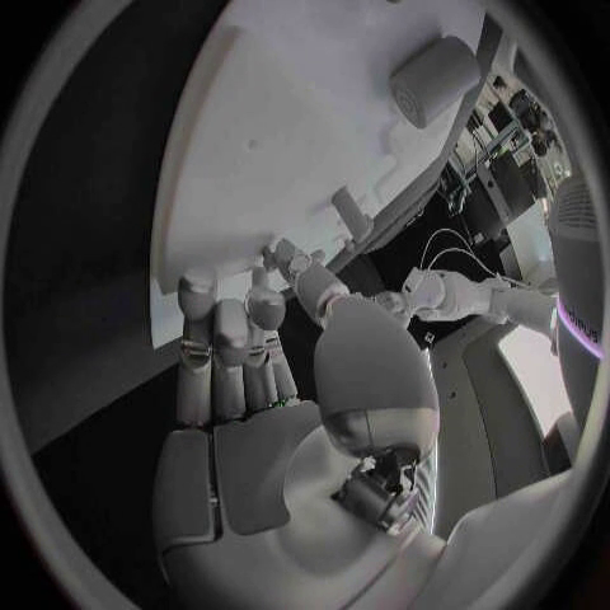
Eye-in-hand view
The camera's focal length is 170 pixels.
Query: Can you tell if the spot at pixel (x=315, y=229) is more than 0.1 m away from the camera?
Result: Yes
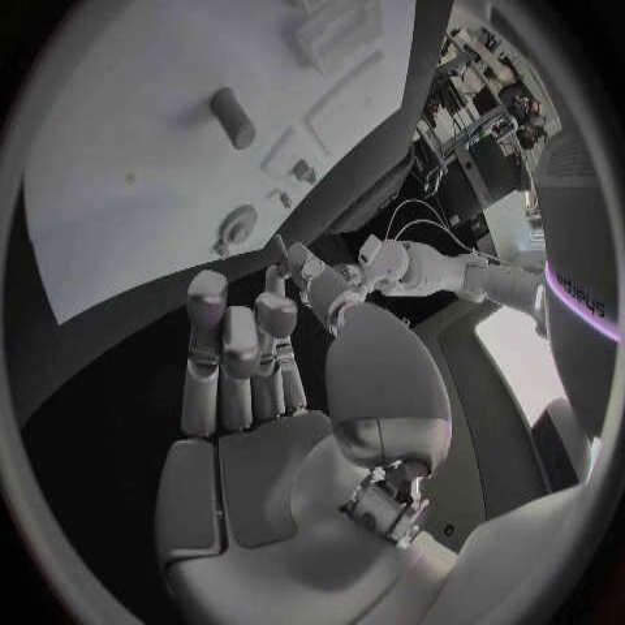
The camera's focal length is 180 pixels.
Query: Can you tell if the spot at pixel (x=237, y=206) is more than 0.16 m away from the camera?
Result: Yes
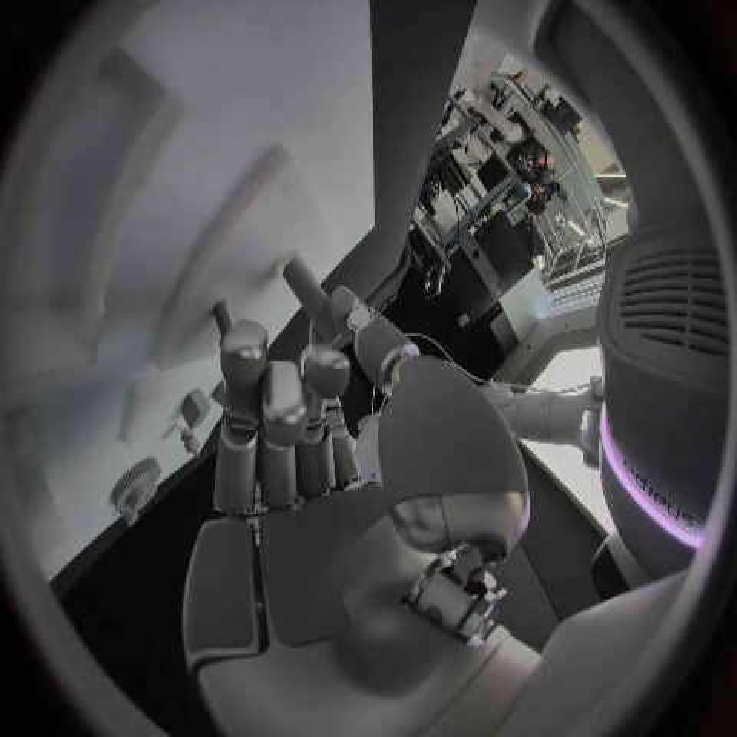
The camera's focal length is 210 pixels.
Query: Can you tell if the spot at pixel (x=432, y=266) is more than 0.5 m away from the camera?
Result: Yes
